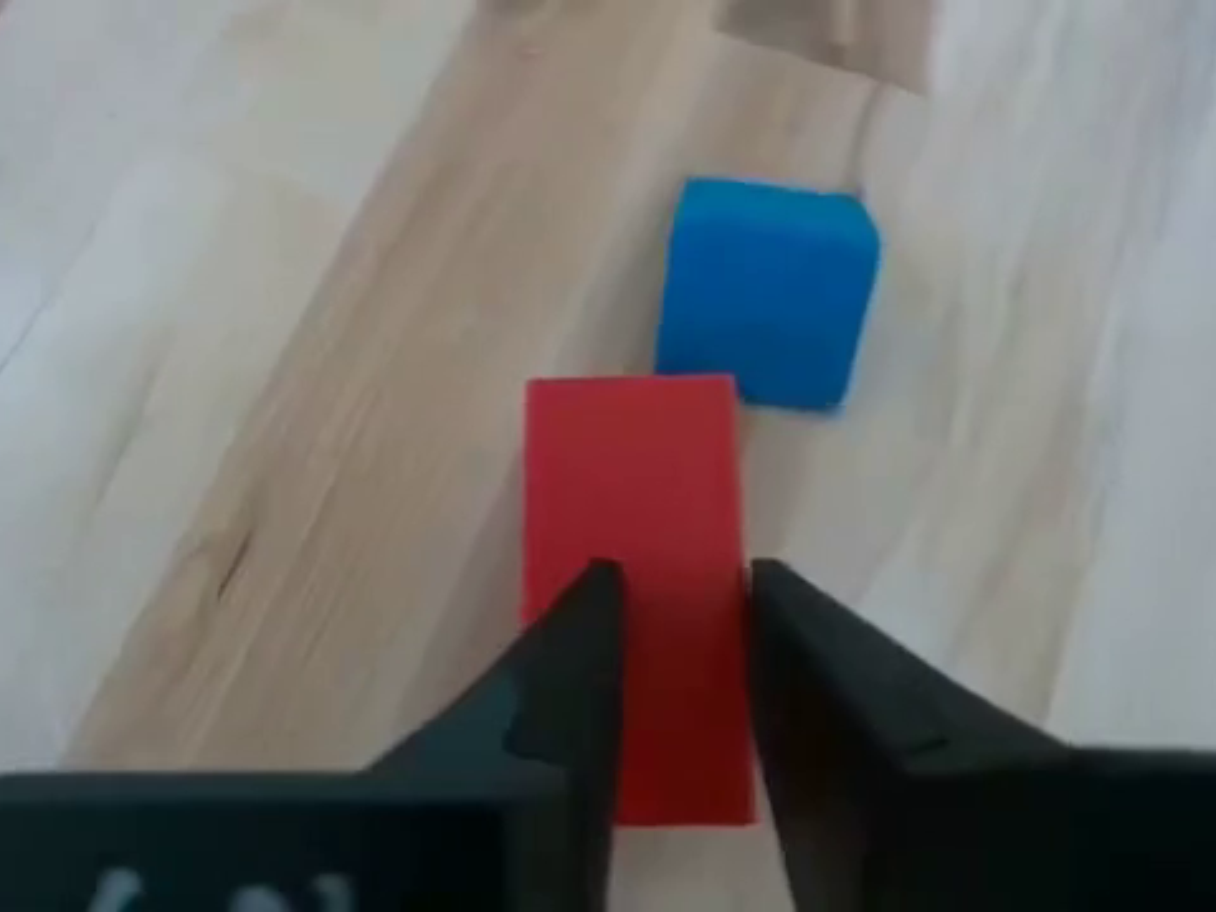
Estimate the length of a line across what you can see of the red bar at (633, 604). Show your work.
Real size ≈ 5.0 cm
Edge pixels: (625, 375), (642, 825)
Size in pixels = √((642 − 625)² + (825 − 375)²) = 450 px
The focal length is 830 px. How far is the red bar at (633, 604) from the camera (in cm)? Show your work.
Distance from the camera = focal length × real size ÷ size in pixels = 830 × 5.0 ÷ 450 = 9.2 cm
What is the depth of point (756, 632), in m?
0.10
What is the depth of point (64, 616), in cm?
10.2
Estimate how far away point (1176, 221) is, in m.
0.11
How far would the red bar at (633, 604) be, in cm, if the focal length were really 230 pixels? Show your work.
Distance from the camera = focal length × real size ÷ size in pixels = 230 × 5.0 ÷ 450 = 2.6 cm
